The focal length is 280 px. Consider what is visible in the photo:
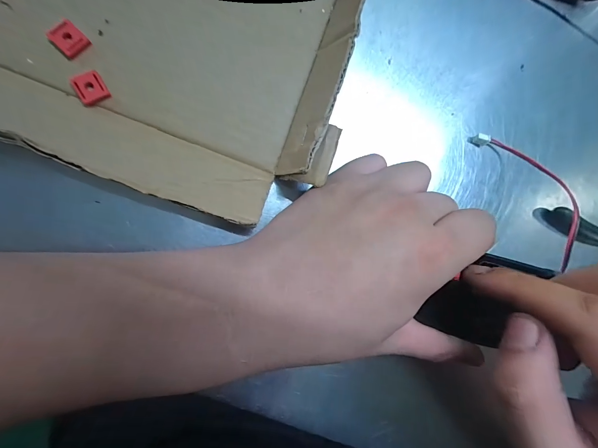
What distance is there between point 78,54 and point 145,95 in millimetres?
35

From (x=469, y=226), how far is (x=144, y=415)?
0.381m

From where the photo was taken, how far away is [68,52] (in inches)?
5.44

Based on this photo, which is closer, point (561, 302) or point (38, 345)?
point (561, 302)

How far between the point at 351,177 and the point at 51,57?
0.161 m

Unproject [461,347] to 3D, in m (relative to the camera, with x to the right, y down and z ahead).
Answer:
(0.084, 0.064, 0.145)

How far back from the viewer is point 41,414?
205 mm

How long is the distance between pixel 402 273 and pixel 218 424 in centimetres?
43.6

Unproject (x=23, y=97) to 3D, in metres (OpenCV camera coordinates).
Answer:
(-0.134, -0.061, 0.137)

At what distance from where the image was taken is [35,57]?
0.450 ft

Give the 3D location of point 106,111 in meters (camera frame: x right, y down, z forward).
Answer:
(-0.100, -0.059, 0.147)

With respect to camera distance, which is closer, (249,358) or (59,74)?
(249,358)

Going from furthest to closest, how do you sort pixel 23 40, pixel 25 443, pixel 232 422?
pixel 232 422, pixel 25 443, pixel 23 40

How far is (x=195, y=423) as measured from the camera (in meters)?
0.384

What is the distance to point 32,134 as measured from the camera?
5.34 inches

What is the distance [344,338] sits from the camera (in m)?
0.115

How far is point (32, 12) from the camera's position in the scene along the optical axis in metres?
0.136

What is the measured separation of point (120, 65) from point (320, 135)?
109mm

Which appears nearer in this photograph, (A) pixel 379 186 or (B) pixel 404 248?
(B) pixel 404 248

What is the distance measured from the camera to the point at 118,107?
0.146 metres

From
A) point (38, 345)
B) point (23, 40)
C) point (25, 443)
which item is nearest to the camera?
point (23, 40)

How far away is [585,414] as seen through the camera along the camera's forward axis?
4.29 inches

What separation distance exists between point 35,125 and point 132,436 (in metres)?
0.328
